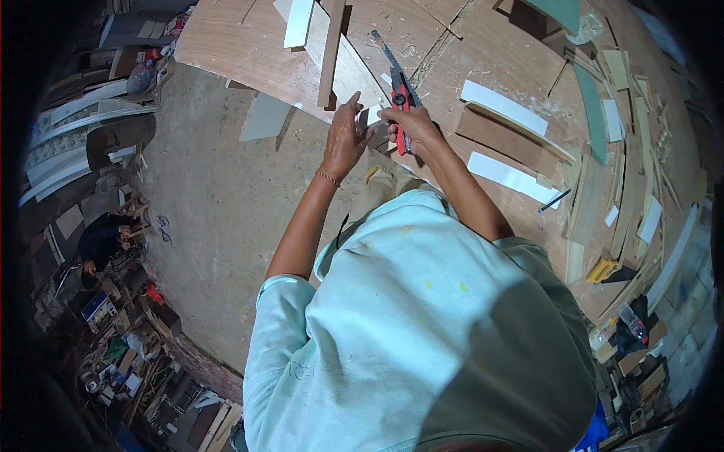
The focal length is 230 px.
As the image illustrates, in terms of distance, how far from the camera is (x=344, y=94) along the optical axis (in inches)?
15.27

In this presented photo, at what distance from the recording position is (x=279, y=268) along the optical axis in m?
0.326

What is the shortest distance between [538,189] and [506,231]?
23.5cm

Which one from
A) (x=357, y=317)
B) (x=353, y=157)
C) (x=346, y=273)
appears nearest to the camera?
(x=357, y=317)

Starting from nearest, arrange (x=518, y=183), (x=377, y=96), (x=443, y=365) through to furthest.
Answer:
(x=443, y=365), (x=377, y=96), (x=518, y=183)

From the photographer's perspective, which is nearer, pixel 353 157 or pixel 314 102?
pixel 353 157

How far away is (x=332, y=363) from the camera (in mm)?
180

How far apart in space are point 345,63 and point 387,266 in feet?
1.266

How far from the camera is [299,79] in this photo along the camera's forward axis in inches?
15.52

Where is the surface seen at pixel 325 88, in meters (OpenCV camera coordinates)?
(-0.096, -0.281, 0.379)

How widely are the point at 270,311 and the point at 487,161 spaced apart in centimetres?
46.3

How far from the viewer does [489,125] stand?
374 mm

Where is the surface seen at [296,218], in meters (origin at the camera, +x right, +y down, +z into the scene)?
(-0.119, -0.023, 0.342)

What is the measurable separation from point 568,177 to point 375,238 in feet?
1.552

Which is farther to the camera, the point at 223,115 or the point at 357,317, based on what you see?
the point at 223,115

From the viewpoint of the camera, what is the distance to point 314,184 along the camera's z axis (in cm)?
34.7

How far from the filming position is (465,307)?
0.203 metres

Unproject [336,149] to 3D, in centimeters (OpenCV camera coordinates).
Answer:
(-5.8, -13.0, 33.5)

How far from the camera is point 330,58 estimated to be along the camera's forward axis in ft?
1.149

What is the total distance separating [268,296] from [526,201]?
535 mm

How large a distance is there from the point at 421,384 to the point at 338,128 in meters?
0.336

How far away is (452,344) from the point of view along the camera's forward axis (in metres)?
0.174

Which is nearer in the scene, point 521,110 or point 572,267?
point 521,110
